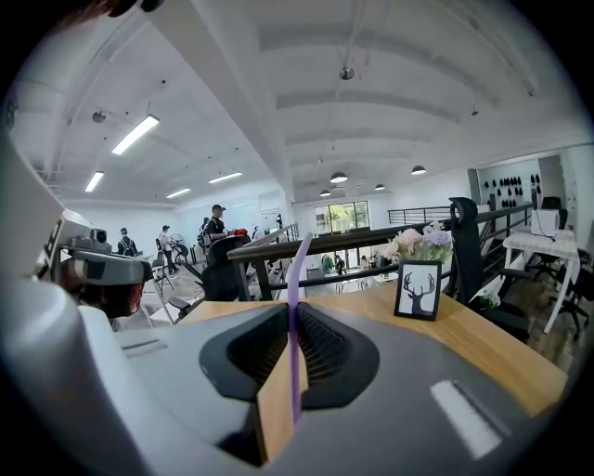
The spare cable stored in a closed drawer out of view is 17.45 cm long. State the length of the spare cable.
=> 17.45 cm
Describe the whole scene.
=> A wrist or gripper camera looks out over a wooden surface in a bright, white-walled workspace with ceiling lights and dark railings. A framed deer picture and some pale flowers stand on the surface, and a thin purple item rises in front of the camera. Several people are in the background, with desks and chairs off to the right.
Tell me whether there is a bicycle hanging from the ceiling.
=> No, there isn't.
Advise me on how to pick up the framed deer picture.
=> Grip it gently by the edges of its frame and lift it straight up, keeping clear of the flowers beside it.
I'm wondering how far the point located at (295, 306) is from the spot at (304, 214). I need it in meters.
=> 7.42
